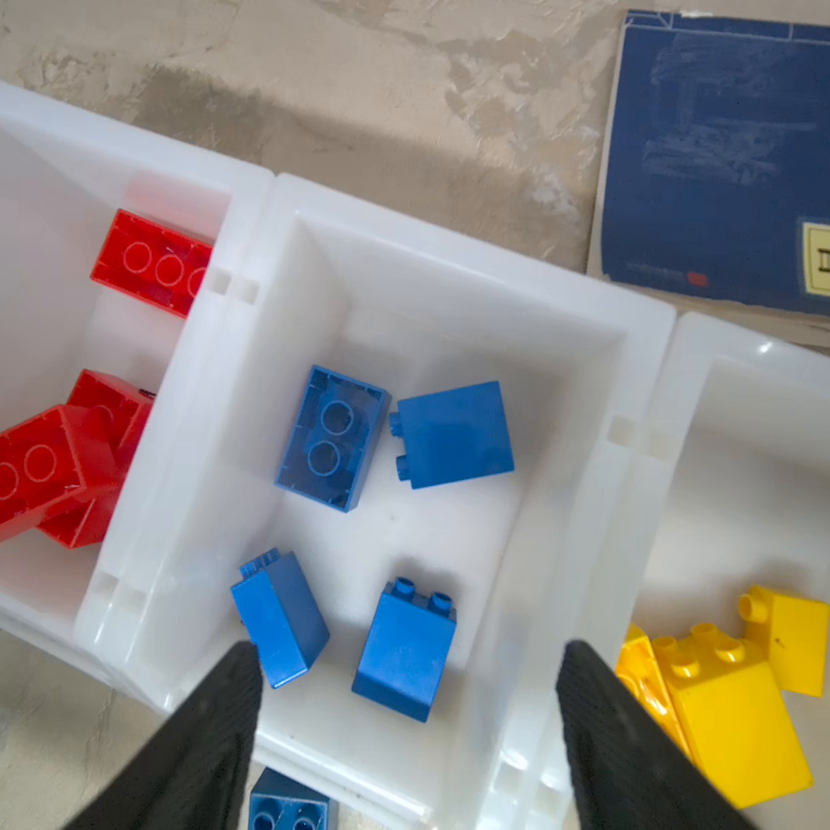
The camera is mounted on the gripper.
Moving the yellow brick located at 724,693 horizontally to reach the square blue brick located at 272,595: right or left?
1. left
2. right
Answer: 1
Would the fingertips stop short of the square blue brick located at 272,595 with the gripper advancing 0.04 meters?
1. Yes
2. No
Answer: 1
